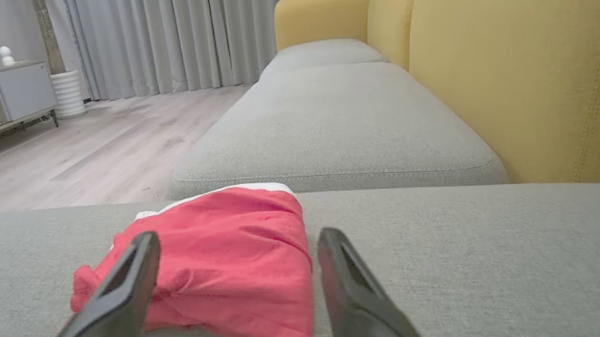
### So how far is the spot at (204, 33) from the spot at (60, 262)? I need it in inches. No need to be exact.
approx. 140 in

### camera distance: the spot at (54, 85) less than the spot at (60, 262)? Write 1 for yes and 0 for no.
0

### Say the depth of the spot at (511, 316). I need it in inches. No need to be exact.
approx. 10 in

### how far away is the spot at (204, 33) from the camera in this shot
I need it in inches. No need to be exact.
approx. 141 in

